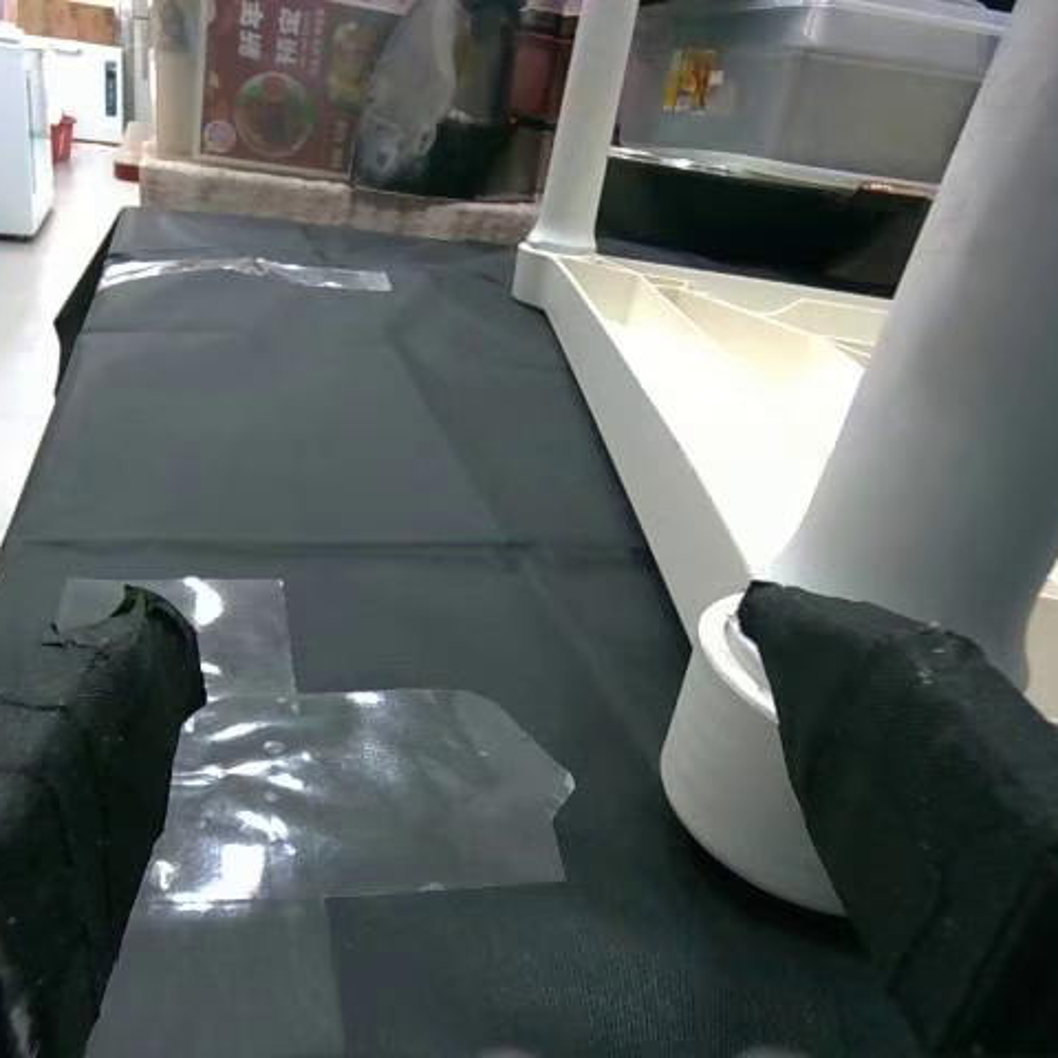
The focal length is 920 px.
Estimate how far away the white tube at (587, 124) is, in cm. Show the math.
Physical span ≈ 3.4 cm
Endpoints: (558, 119), (612, 129)
Apparent span = √((612 − 558)² + (129 − 119)²) = 55 px
Distance from the camera = focal length × physical span ÷ apparent span = 920 × 3.4 ÷ 55 = 56.9 cm
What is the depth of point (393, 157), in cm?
106.6
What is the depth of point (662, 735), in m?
0.21
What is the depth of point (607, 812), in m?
0.18
